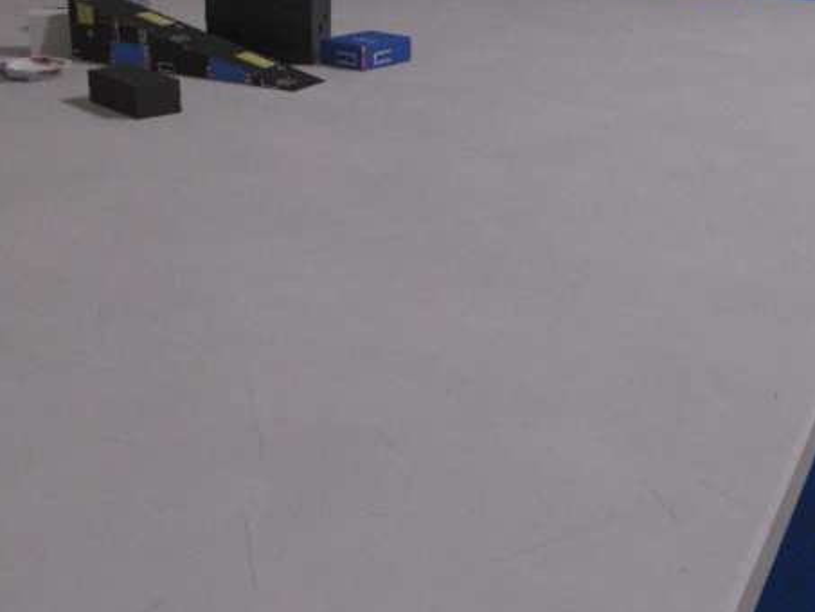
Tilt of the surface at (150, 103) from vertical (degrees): 0
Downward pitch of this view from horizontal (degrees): 24
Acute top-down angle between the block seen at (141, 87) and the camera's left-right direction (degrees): 46
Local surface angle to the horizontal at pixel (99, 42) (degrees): 90
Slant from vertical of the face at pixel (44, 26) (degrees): 0
